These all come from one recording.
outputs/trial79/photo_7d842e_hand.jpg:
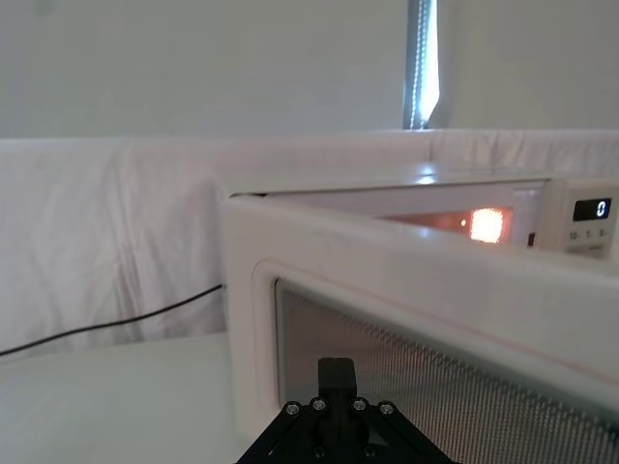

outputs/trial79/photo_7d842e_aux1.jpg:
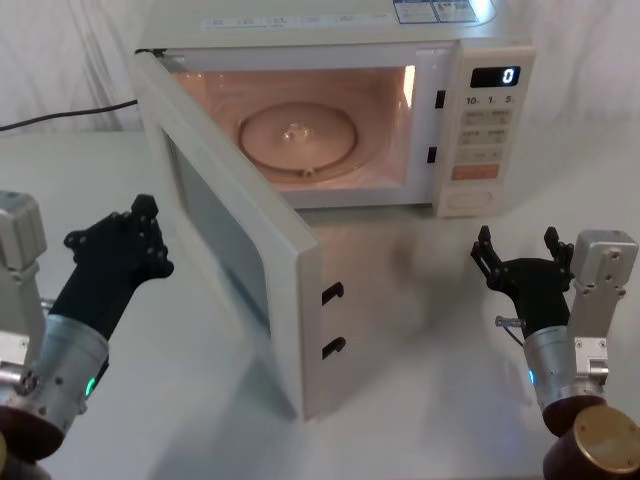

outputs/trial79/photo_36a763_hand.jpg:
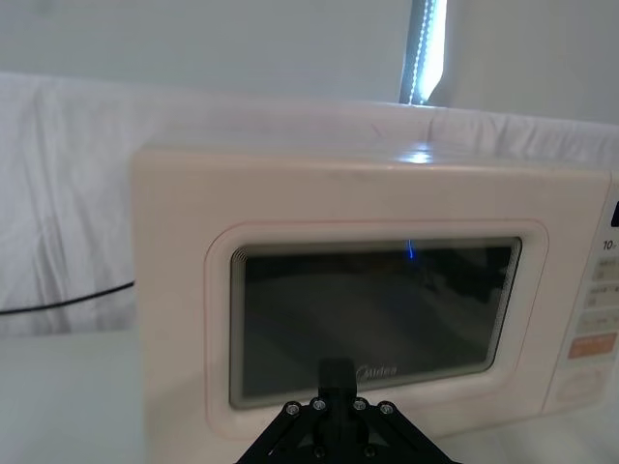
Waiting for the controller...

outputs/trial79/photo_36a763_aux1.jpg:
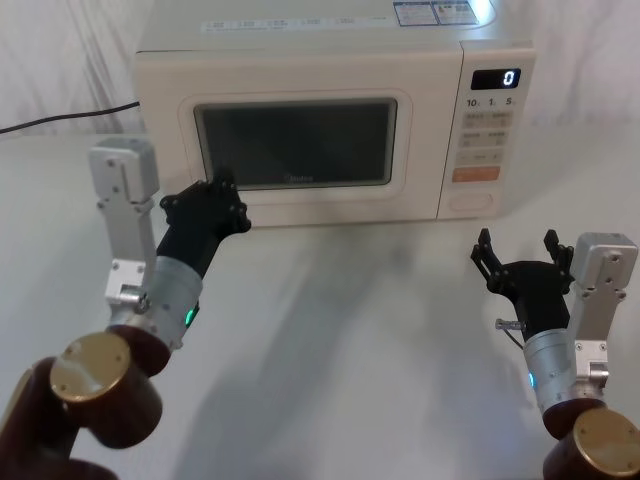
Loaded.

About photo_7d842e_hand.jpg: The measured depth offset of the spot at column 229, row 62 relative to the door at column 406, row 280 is 60.2cm.
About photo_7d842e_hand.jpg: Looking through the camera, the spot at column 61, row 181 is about 55.6cm away.
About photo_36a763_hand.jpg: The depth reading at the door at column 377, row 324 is 28.2cm.
